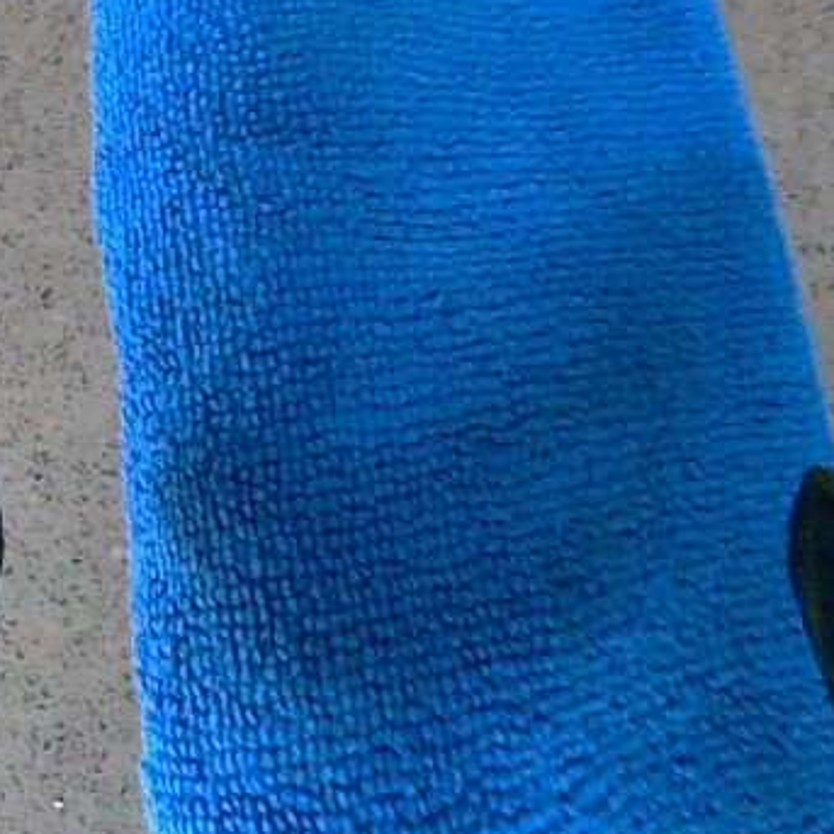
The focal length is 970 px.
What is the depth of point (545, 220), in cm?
13.1
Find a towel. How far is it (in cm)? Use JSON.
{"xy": [443, 339], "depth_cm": 12.0}
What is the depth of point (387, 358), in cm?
11.7
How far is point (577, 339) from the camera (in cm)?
12.6
